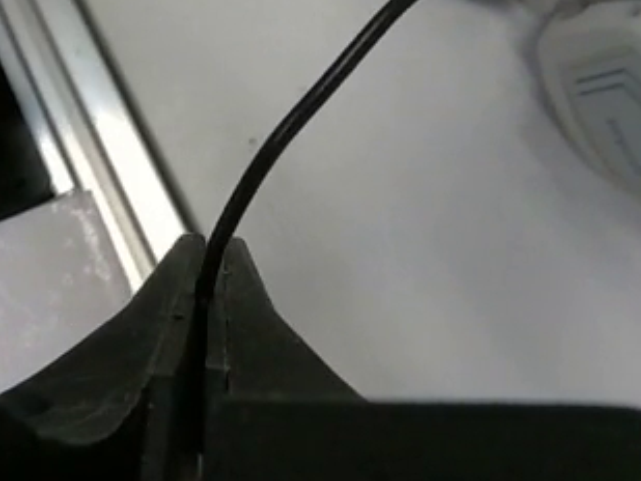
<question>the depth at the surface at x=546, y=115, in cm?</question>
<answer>45.6 centimetres</answer>
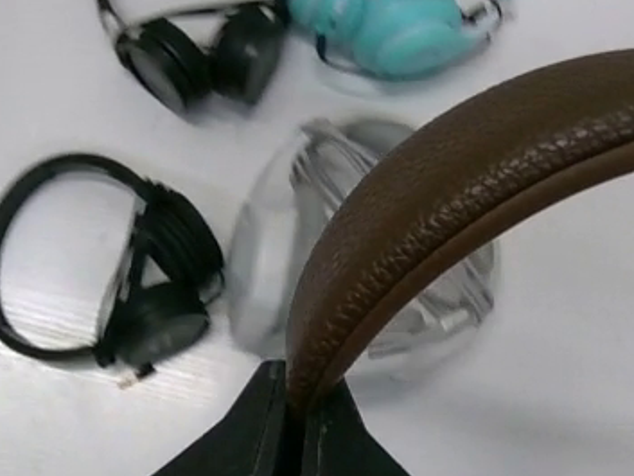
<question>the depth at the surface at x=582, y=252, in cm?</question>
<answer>59.0 centimetres</answer>
